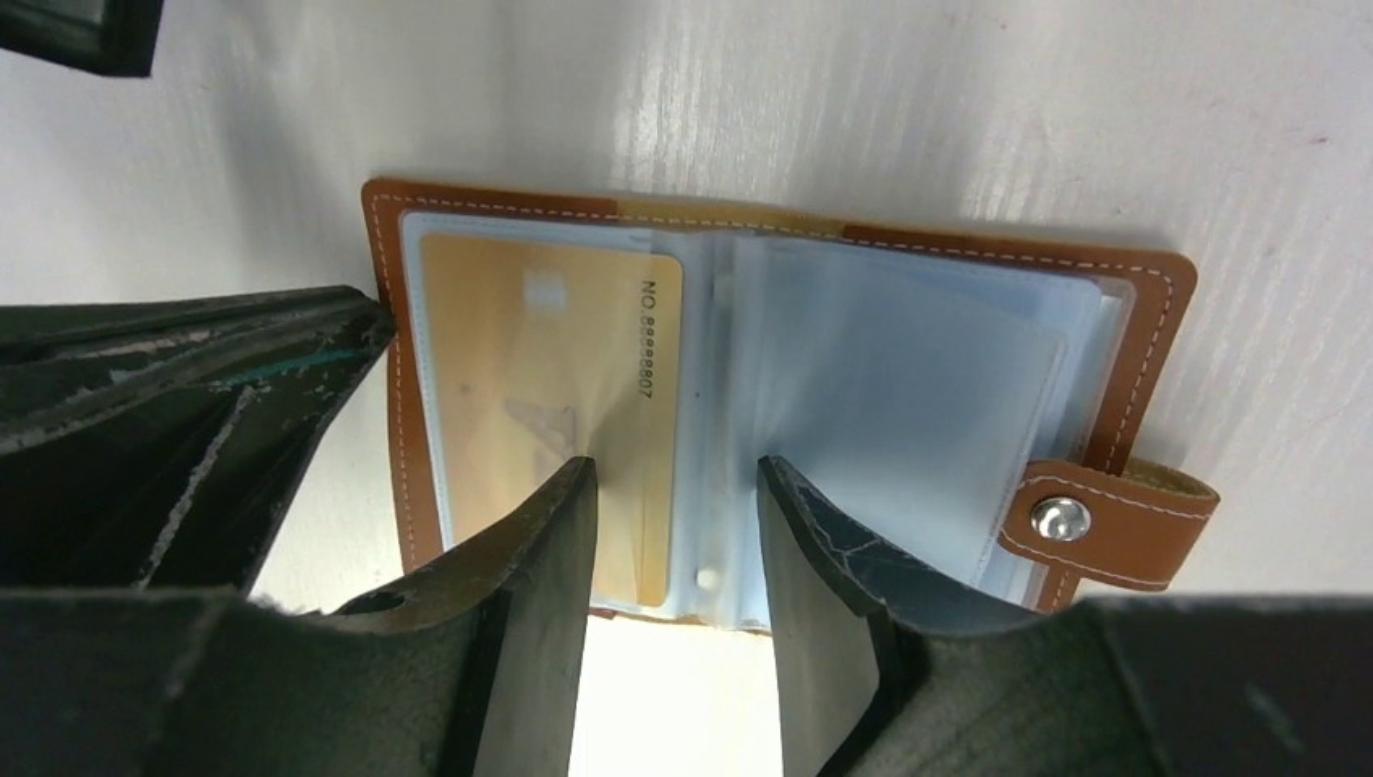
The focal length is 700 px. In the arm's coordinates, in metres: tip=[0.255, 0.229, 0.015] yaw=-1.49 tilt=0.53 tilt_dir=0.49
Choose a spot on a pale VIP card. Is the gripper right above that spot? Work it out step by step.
Pale VIP card: pixel (556, 316)
Going straight down, the gripper lands at: (678, 463)
Gap right in the picture: about -0.025 m
Gap up in the picture: about 0.032 m
Picture right, in the arm's axes = (cos(yaw), sin(yaw)) = (cos(-1.49), sin(-1.49)) = (0.081, -0.997)
Picture up, in the arm's axes = (-sin(yaw), cos(yaw)) = (0.997, 0.081)
Move = gap right * picture right + gap up * picture up = -0.025 * (0.081, -0.997) + 0.032 * (0.997, 0.081) = (0.030, 0.028) m
Target = tip + move = (0.255, 0.229) + (0.030, 0.028) = (0.285, 0.257) m
Distance to move = sqrt(0.030^2 + 0.028^2) = 0.041 m
Lined up (within 0.02 m)? 0.041 >= 0.02, so no
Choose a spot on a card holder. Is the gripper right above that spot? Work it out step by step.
Card holder: pixel (794, 274)
Going straight down, the gripper lands at: (678, 463)
Gap right in the picture: about 0.021 m
Gap up in the picture: about 0.042 m
Picture right, in the arm's axes = (cos(yaw), sin(yaw)) = (cos(-1.49), sin(-1.49)) = (0.081, -0.997)
Picture up, in the arm's axes = (-sin(yaw), cos(yaw)) = (0.997, 0.081)
Move = gap right * picture right + gap up * picture up = 0.021 * (0.081, -0.997) + 0.042 * (0.997, 0.081) = (0.044, -0.018) m
Target = tip + move = (0.255, 0.229) + (0.044, -0.018) = (0.299, 0.211) m
Distance to move = sqrt(0.044^2 + (-0.018)^2) = 0.048 m
Lined up (within 0.02 m)? 0.048 >= 0.02, so no
